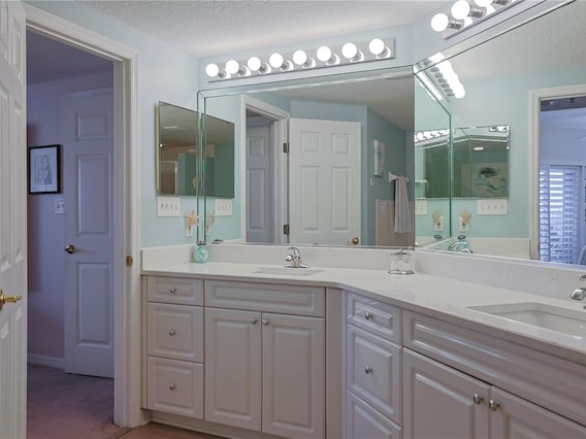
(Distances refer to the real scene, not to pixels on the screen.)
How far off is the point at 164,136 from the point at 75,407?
67.1 inches

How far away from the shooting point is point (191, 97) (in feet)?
10.3

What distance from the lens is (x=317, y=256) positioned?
2.85 meters

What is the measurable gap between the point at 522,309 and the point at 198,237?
2030 millimetres

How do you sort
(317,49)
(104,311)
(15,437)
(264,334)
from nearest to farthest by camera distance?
(15,437)
(264,334)
(317,49)
(104,311)

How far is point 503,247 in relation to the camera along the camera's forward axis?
2041 millimetres

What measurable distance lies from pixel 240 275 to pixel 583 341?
158 centimetres

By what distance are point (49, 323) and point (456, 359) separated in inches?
130

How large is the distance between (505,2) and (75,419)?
301cm

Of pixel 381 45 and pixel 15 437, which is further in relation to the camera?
pixel 381 45

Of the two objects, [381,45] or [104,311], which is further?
[104,311]

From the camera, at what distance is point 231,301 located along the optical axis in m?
2.45

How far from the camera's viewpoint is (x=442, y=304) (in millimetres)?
1648

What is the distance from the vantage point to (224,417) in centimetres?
246

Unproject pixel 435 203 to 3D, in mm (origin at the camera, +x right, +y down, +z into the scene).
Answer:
(732, -82, 2493)

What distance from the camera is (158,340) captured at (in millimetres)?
2649

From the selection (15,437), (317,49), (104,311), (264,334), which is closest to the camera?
(15,437)

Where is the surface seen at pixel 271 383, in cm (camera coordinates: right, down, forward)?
(-10, 80, 235)

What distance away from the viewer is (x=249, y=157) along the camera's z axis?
3.10 meters

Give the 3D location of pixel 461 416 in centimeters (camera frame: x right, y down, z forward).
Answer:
(51, 59, 146)

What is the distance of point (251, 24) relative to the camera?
2.64 metres

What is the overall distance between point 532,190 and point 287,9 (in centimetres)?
145

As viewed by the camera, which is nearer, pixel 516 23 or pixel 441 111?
pixel 516 23
